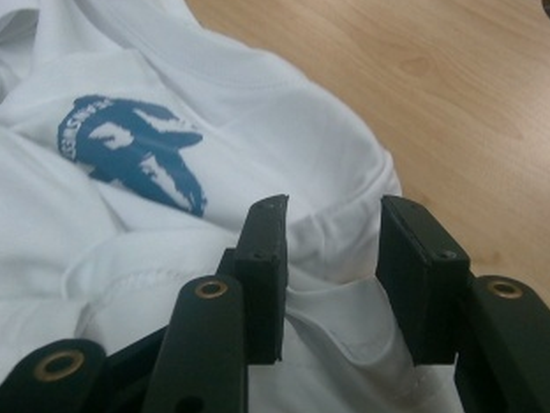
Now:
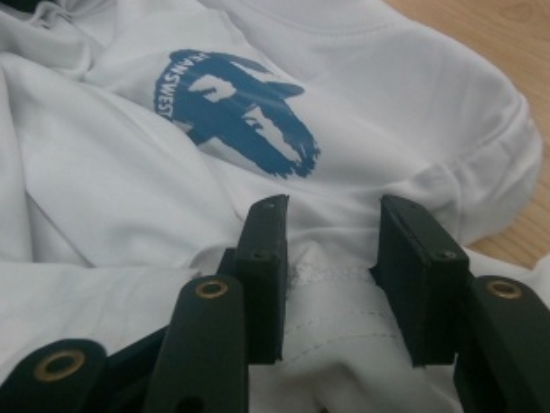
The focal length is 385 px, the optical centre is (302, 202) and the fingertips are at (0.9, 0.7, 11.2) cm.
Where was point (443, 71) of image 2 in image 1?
[327, 129]
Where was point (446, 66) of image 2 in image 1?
[330, 125]
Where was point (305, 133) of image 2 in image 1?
[195, 183]
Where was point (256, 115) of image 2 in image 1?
[151, 164]
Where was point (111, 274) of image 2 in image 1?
[8, 307]
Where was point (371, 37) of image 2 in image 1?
[269, 93]
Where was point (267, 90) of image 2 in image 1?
[163, 140]
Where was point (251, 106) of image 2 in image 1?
[147, 155]
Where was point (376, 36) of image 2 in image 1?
[273, 92]
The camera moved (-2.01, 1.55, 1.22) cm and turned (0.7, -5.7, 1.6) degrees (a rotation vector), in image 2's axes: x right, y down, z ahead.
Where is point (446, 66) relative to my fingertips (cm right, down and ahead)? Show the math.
Match in image 1: (330, 125)
Lens distortion: small
Corrected for the turn = (330, 125) rotated by (-0.7, 5.7, -1.6) degrees = (367, 128)
Shift in x = 367 − 446 = -79 px
Pixels from centre = 367 − 302 = 65 px
Depth = (focal length × move right − pixels from centre × move ahead) / shift = (385 × (-2.01) − 65 × 1.22) / (-79) = (-773.85 − 79.3) / (-79) = -853.15 / (-79) = 10.8 cm
Right of the camera = (x − centre x) × depth / focal length = (446 − 302) × 10.8 / 385 = 4.0 cm
Down from the camera = (y − centre y) × depth / focal length = (66 − 202) × 10.8 / 385 = -3.8 cm
From the fingertips = (right, down, depth) − fingertips = (4.0, -3.8, 10.8) − (0.9, 0.7, 11.2) = (3.1, -4.5, -0.4) cm
Would the fingertips close on that exact spot? no
